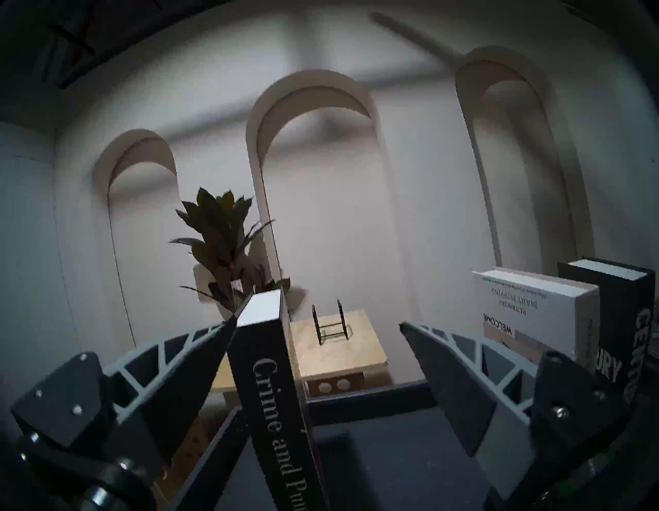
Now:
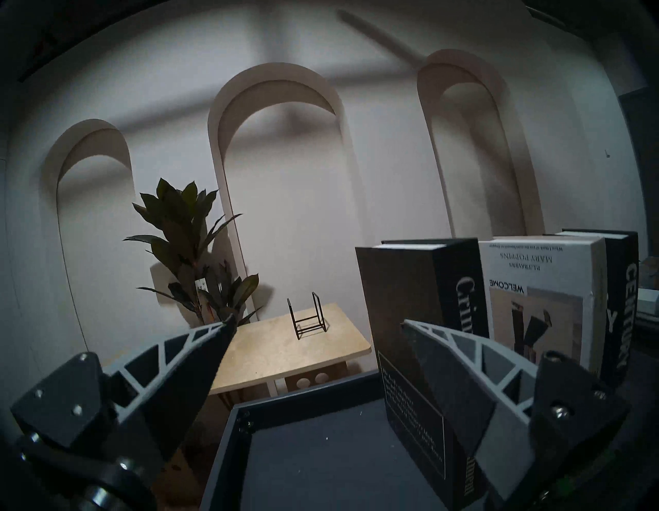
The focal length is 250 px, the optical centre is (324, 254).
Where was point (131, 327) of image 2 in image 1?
[175, 320]
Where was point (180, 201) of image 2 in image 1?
[218, 208]
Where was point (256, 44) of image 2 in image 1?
[290, 52]
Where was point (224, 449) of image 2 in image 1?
[213, 445]
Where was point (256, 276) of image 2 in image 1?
[287, 280]
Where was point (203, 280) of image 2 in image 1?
[239, 282]
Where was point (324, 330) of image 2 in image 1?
[347, 338]
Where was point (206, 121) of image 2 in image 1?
[244, 130]
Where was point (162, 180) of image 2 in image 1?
[201, 189]
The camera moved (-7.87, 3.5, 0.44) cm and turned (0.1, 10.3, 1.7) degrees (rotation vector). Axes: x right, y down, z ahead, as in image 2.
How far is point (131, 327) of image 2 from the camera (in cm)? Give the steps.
Same point in image 1: (175, 320)
Lens distortion: too large to triangulate
Depth ≈ 148.0 cm
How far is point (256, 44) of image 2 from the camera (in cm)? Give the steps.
Same point in image 1: (290, 52)
Lens distortion: too large to triangulate
Depth ≈ 132.8 cm
